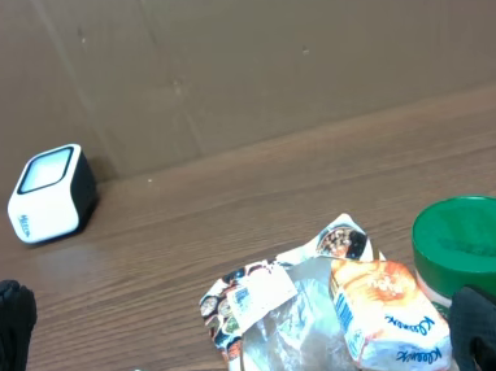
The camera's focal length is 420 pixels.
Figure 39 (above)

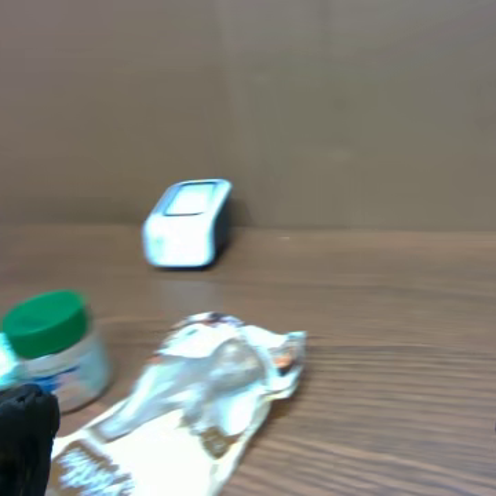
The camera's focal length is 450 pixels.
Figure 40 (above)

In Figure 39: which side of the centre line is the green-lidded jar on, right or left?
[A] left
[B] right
B
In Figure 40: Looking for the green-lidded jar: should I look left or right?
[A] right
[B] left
B
